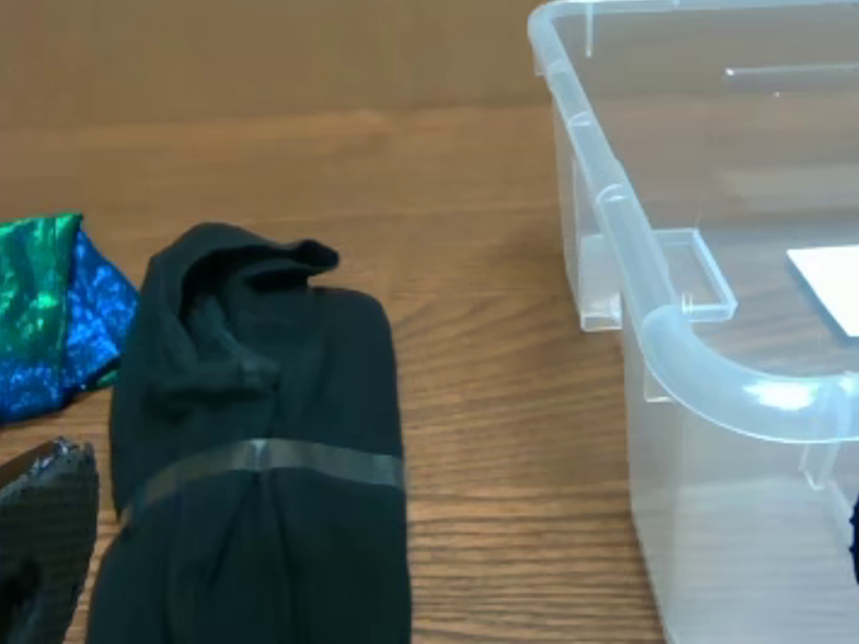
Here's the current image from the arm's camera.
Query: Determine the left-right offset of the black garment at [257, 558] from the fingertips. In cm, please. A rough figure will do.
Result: left: 7 centimeters
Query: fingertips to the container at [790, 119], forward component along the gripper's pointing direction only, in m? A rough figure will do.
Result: 0.31 meters
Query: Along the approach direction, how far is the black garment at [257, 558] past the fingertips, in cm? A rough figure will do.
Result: 10 centimeters
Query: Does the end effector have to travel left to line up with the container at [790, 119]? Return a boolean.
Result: false
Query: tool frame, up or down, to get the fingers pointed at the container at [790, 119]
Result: down
